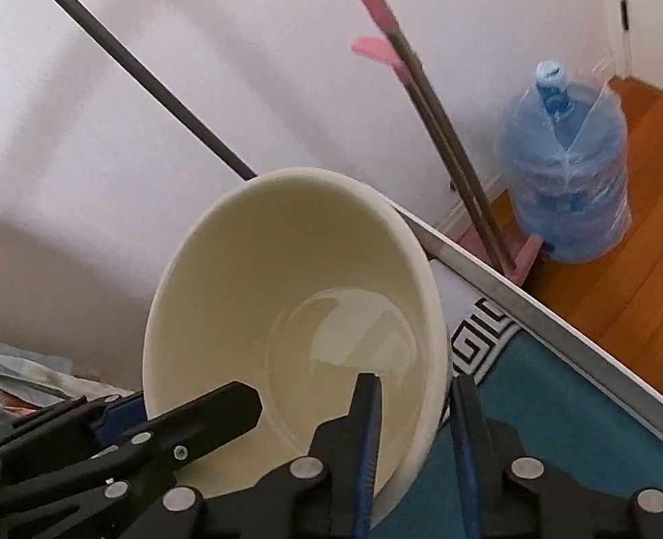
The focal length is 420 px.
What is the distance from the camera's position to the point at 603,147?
1.803 feet

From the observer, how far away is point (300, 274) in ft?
0.569

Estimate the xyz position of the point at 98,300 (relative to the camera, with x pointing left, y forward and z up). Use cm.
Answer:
(38.8, 61.0, -4.6)

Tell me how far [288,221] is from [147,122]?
46.0 cm

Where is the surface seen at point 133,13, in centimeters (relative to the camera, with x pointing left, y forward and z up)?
(26.5, 40.8, 31.4)

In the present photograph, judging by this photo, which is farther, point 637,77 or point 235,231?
point 637,77

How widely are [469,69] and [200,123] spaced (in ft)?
1.797

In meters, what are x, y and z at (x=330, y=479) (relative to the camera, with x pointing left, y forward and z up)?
(0.002, 0.080, -0.044)

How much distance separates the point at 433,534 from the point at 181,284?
0.146 metres

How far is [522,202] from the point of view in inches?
28.28

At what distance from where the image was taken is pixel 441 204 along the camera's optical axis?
0.876 meters

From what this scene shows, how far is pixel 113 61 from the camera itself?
17.01 inches

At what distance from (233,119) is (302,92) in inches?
4.37

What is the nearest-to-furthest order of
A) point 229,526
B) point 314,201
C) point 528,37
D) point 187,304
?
point 229,526
point 314,201
point 187,304
point 528,37

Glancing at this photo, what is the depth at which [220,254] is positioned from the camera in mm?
165

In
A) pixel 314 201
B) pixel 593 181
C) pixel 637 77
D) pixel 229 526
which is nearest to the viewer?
pixel 229 526

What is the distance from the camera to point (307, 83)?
1.909 feet

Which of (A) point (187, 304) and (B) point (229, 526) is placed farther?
(A) point (187, 304)

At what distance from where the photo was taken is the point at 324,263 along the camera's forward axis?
6.60 inches

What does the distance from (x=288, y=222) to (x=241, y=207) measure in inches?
0.77

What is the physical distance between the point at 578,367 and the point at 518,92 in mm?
834

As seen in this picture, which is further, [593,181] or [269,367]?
[593,181]

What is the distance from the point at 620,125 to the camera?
0.548 metres
